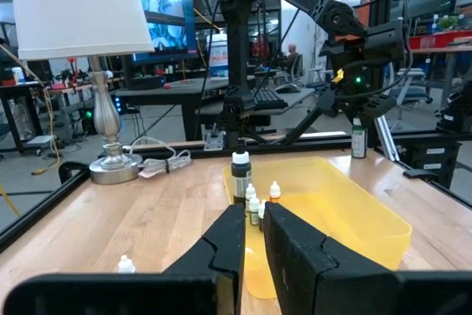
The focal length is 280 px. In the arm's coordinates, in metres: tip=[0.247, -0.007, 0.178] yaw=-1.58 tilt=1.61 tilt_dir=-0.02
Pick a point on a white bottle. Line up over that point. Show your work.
White bottle: at (126, 266)
Spot straight below the gripper: below the picture
Error right in the picture ~ -0.138 m
Error up in the picture ~ 0.179 m
Picture right, in the arm's axes = (cos(yaw), sin(yaw)) = (cos(-1.58), sin(-1.58)) = (-0.009, -1.000)
Picture up, in the arm's axes = (-sin(yaw), cos(yaw)) = (1.000, -0.009)
Move = error right * picture right + error up * picture up = -0.138 * (-0.009, -1.000) + 0.179 * (1.000, -0.009) = (0.180, 0.136) m
New position = tip + move = (0.247, -0.007) + (0.180, 0.136) = (0.427, 0.129) m
Length of the move = sqrt(0.180**2 + 0.136**2) = 0.226 m
Already lined up (within 0.02 m)? 0.226 >= 0.02, so no
